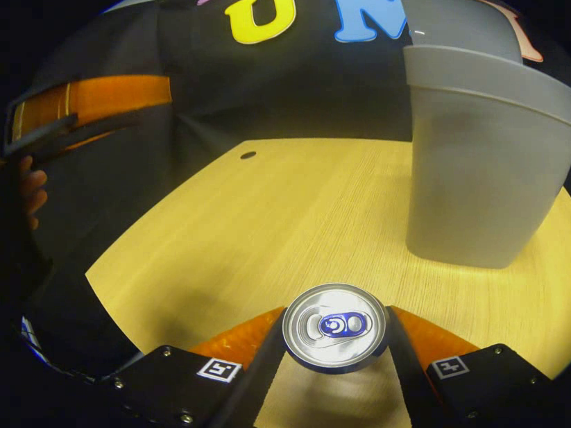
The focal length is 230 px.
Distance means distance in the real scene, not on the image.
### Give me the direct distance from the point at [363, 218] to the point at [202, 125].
roughly 28.1 inches

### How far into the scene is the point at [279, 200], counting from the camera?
roughly 17.4 inches

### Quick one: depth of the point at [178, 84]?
roughly 25.2 inches

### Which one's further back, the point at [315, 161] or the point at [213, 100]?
the point at [213, 100]

